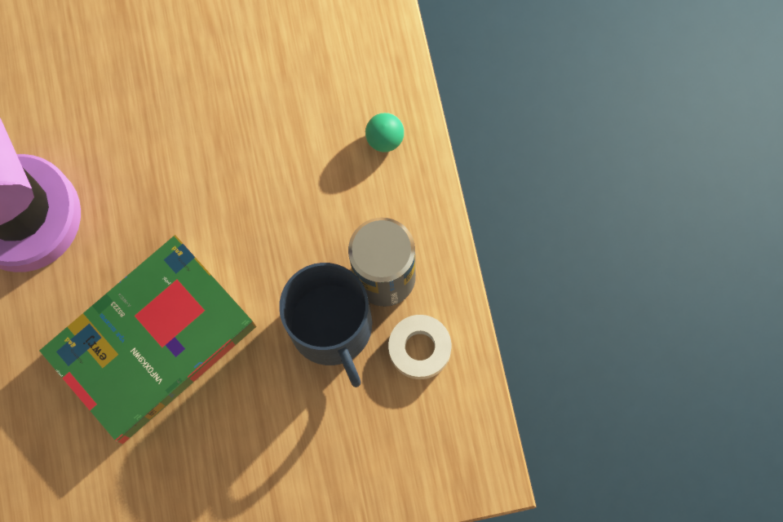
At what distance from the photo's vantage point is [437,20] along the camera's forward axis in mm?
2214

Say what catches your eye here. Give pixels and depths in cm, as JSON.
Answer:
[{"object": "mug", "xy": [327, 316], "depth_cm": 130.1}]

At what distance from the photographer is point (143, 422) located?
1.270m

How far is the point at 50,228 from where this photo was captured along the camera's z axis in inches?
51.18

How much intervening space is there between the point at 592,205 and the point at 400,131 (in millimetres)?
874

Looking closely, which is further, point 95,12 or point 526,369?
point 526,369

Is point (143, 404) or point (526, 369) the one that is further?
point (526, 369)

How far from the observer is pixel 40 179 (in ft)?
4.310

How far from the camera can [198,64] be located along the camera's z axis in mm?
1380

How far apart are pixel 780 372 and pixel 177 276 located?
117.1cm

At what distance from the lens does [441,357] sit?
1272 mm

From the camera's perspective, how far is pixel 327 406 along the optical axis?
50.44 inches

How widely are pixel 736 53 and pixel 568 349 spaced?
0.624m

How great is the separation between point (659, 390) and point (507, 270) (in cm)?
32.4

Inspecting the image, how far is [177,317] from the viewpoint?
1275mm

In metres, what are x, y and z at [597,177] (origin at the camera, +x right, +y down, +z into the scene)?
(0.361, -0.146, 2.134)

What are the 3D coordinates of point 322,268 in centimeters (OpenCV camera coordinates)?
(-7.0, 0.8, 123.5)

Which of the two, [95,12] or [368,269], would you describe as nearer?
[368,269]
